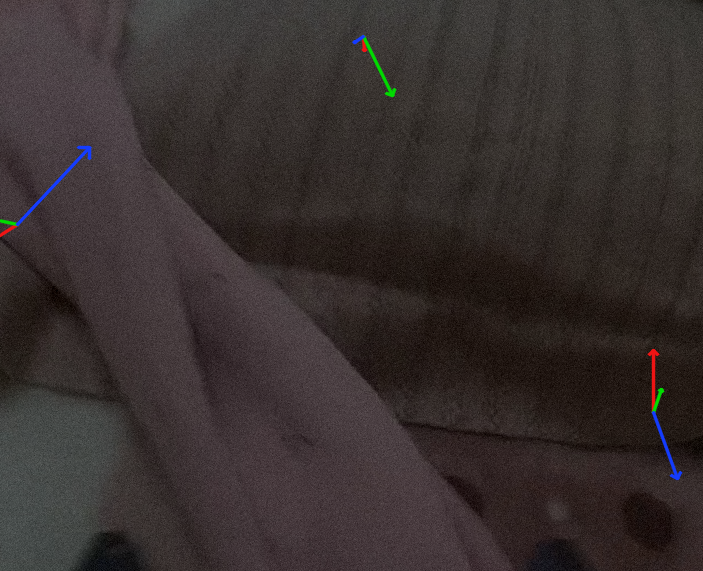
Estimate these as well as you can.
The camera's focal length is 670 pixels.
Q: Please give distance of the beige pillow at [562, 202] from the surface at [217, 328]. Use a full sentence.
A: A straight line from the beige pillow at [562, 202] to the surface at [217, 328] would be 8.2 cm long.
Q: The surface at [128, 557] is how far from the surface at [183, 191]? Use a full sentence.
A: A string stretched from the surface at [183, 191] to the surface at [128, 557] would measure 8.5 cm.
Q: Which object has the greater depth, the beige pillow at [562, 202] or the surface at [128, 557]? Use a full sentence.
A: Seen from the camera, of the beige pillow at [562, 202] and the surface at [128, 557] the further one is the beige pillow at [562, 202].
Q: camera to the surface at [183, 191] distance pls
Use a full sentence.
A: The surface at [183, 191] lies at roughly 15.4 cm from the camera.
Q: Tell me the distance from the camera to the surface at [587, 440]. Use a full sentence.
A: The range from the camera to the surface at [587, 440] is 16.4 cm.
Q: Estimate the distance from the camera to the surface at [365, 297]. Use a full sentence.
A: The estimated depth of the surface at [365, 297] from the camera is 15.3 cm.
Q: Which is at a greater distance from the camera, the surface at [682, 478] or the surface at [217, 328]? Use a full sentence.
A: Out of the surface at [682, 478] and the surface at [217, 328], the one further from the camera is the surface at [682, 478].
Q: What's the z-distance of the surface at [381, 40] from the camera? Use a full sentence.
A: The distance from the camera to the surface at [381, 40] is 15.9 cm.
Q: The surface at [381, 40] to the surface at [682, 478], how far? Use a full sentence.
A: A straight line from the surface at [381, 40] to the surface at [682, 478] would be 13.8 cm long.
